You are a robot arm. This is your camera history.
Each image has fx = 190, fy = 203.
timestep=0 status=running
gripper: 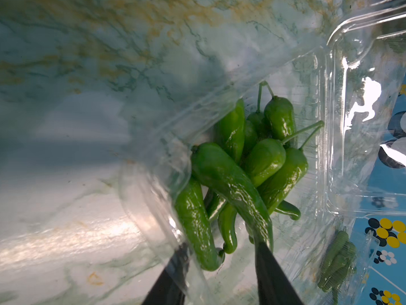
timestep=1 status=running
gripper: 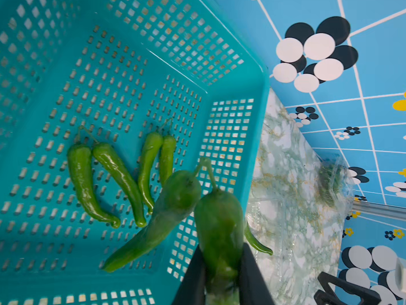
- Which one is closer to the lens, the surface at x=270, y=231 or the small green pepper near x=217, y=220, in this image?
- The small green pepper near x=217, y=220.
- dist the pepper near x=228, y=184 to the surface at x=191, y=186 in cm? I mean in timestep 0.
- 2.3 cm.
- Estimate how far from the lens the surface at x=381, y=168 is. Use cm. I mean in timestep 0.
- 53.9 cm.
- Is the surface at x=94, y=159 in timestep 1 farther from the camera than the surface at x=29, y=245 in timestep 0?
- Yep.
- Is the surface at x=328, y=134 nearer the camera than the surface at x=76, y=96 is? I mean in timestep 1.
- Nope.
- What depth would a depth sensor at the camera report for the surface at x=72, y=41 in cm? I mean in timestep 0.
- 9.0 cm.
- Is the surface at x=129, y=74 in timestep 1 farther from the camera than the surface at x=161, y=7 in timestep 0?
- Yep.
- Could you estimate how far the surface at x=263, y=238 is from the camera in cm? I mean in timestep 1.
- 45.6 cm.
